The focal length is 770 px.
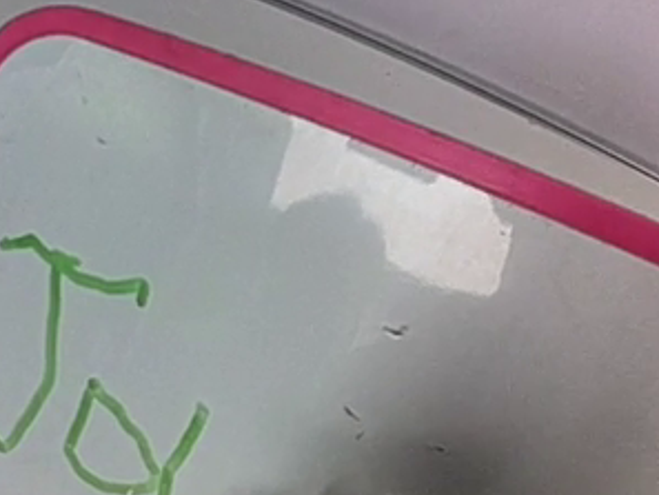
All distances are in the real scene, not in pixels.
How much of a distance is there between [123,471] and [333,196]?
7.0cm

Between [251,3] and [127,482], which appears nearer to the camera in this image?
[127,482]

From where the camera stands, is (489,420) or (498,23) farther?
(498,23)

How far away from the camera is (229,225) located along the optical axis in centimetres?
12.9

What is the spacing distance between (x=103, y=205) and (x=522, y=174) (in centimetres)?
7.3

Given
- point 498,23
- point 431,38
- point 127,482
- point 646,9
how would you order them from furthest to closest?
1. point 431,38
2. point 498,23
3. point 646,9
4. point 127,482

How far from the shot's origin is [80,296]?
0.139 metres

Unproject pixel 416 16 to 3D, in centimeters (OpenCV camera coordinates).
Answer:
(7.5, -18.9, 61.4)

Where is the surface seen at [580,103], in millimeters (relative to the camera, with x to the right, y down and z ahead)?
(194, -107, 563)

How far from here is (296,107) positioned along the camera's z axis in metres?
0.121

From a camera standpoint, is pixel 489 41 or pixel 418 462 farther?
pixel 489 41

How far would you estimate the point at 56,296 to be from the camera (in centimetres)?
14.1

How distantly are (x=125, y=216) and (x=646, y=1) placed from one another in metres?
0.462

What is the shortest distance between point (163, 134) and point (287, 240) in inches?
1.11

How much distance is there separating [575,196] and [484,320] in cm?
2.5

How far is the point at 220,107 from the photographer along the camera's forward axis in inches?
4.91

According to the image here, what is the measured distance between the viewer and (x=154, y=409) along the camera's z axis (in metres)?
0.139

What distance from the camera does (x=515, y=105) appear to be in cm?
58.1

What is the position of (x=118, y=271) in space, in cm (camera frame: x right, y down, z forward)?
(-3.8, 0.5, 13.6)

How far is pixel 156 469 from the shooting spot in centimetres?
14.2

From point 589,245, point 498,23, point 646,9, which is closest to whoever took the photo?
point 589,245

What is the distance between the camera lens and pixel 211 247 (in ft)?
0.427
